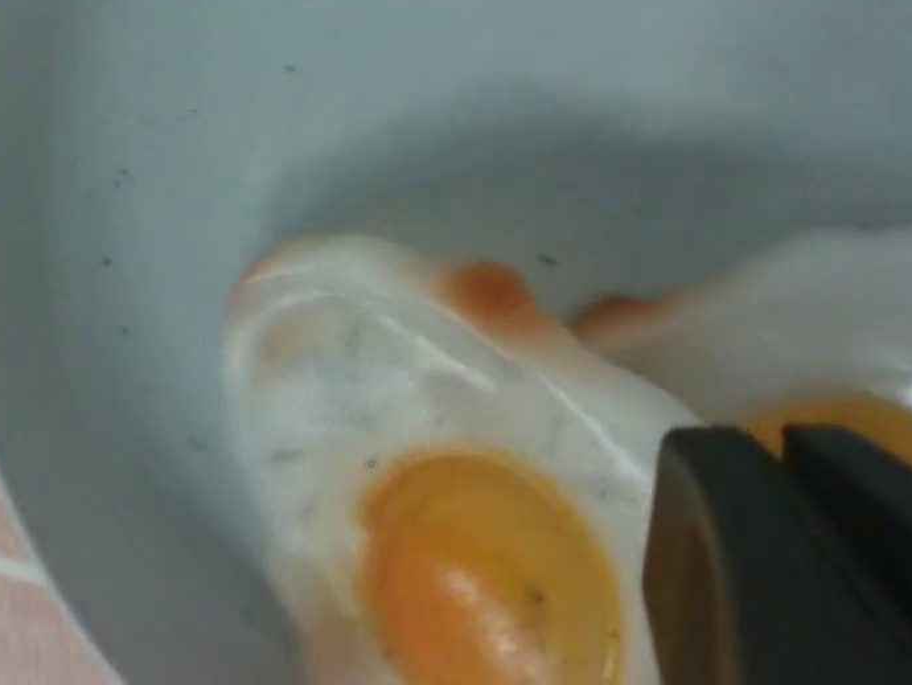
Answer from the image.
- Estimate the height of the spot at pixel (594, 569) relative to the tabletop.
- 21 mm
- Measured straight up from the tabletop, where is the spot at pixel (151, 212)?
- 0 mm
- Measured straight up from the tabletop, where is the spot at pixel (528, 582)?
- 21 mm
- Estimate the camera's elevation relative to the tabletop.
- 167 mm
